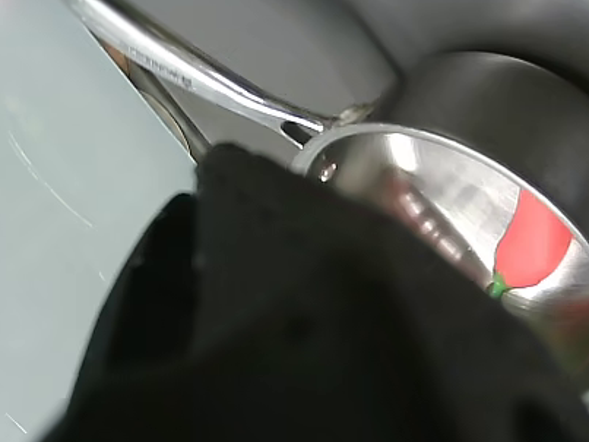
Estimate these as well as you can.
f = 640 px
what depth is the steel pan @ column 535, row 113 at 26.7 centimeters
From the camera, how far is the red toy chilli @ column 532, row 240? 35.8 centimeters
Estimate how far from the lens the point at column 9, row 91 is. 54.8 centimeters
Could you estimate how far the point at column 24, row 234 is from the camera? 54.7 centimeters
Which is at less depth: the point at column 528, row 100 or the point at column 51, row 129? the point at column 528, row 100
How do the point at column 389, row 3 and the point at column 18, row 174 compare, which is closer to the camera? the point at column 389, row 3
